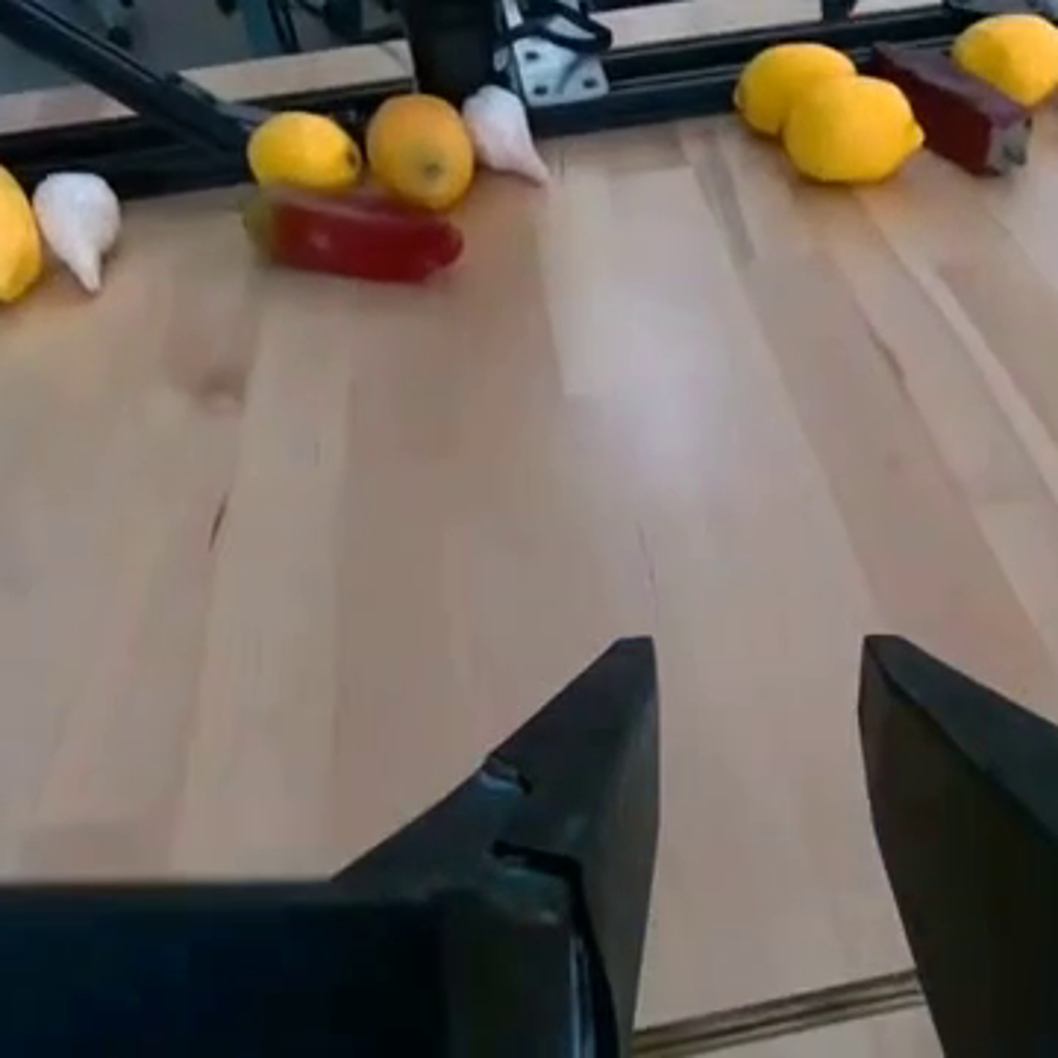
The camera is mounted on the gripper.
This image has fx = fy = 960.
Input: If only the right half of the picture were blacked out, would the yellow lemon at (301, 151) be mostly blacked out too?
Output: no
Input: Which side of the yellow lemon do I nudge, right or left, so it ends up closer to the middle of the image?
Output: left
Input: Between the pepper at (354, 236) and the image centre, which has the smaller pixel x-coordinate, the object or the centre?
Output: the object
